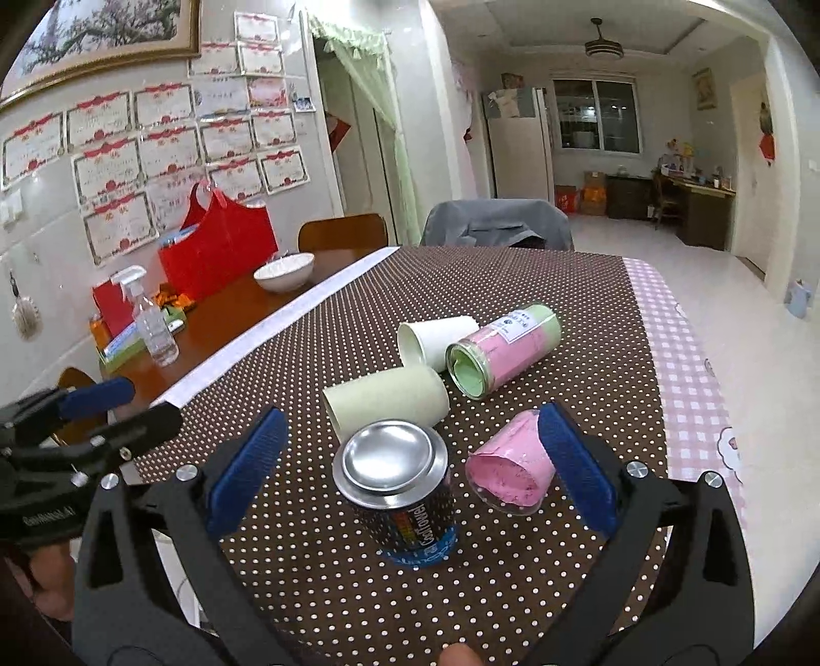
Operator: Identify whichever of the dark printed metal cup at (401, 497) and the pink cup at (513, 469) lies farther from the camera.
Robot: The pink cup, it's more distant.
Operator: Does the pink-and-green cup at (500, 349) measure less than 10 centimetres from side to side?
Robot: Yes.
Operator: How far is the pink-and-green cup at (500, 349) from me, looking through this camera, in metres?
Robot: 0.313 metres.
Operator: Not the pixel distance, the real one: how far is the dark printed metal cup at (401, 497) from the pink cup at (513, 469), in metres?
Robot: ~0.105 metres
